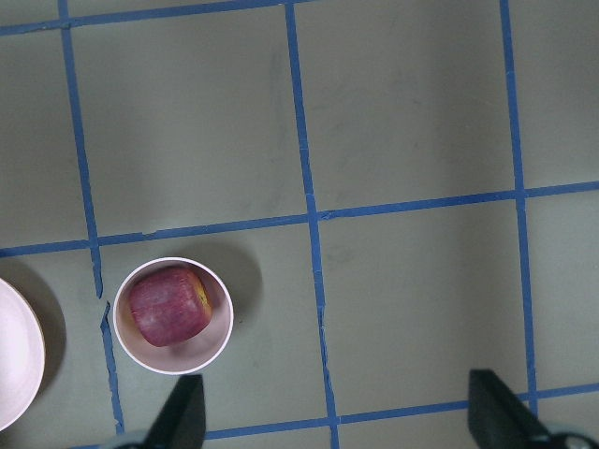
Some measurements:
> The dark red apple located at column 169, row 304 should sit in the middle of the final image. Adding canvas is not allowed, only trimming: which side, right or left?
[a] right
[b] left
[a] right
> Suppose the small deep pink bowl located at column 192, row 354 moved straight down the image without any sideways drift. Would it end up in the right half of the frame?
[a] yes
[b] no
[b] no
